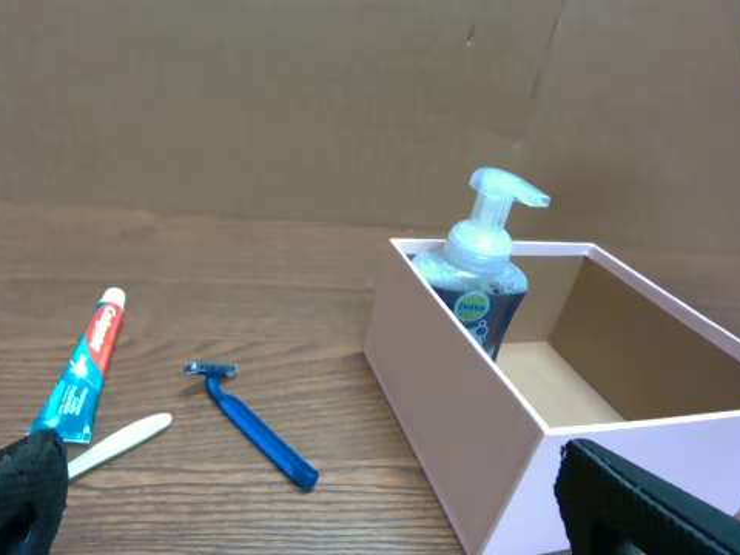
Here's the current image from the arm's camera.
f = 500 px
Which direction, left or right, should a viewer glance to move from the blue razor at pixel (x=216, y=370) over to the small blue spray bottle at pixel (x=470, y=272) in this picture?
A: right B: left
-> A: right
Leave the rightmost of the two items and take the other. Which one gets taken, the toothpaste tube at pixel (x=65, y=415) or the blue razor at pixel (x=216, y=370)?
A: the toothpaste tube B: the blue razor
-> A: the toothpaste tube
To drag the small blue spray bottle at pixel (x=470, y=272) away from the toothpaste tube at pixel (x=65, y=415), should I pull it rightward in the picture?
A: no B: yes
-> B: yes
